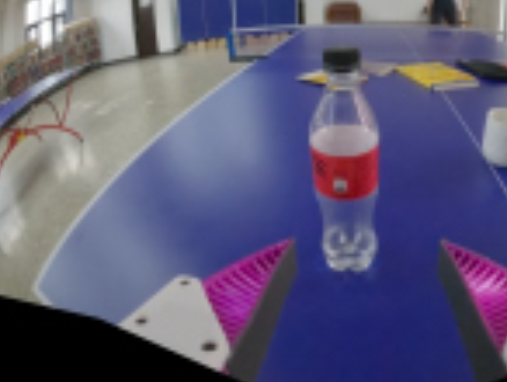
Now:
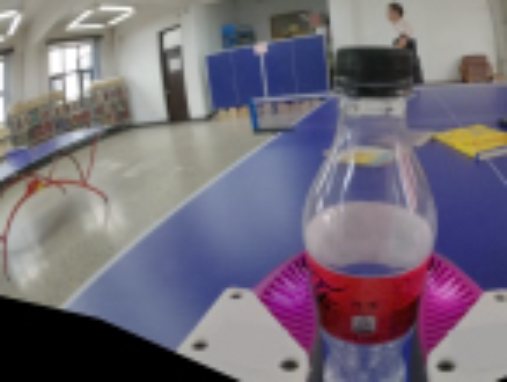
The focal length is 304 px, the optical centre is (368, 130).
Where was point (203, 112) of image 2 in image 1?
[171, 46]
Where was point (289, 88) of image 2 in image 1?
[258, 20]
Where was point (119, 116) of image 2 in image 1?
[90, 56]
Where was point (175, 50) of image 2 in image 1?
out of view
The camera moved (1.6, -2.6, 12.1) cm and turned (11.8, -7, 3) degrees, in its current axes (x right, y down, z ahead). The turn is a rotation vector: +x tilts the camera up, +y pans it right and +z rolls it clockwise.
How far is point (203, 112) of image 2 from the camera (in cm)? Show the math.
Match in image 1: (171, 46)
Lens distortion: too large to triangulate
Estimated depth ~ 699.3 cm
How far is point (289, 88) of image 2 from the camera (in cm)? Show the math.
Match in image 1: (258, 20)
Lens distortion: too large to triangulate
Estimated depth ~ 654.9 cm
